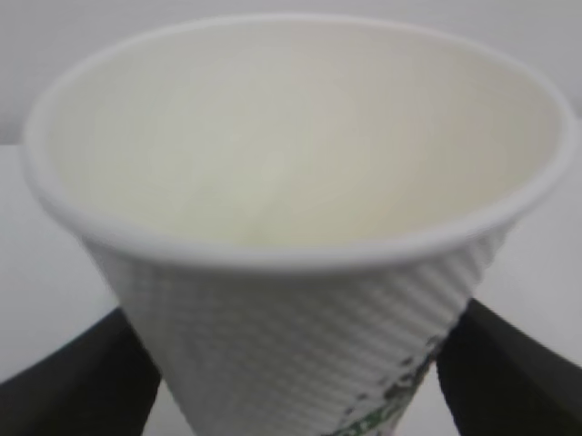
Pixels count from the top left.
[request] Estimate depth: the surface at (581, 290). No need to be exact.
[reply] around 20 cm
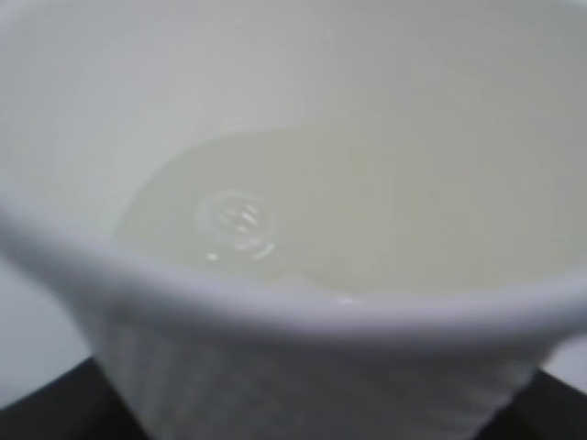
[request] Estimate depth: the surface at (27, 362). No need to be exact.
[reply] around 20 cm
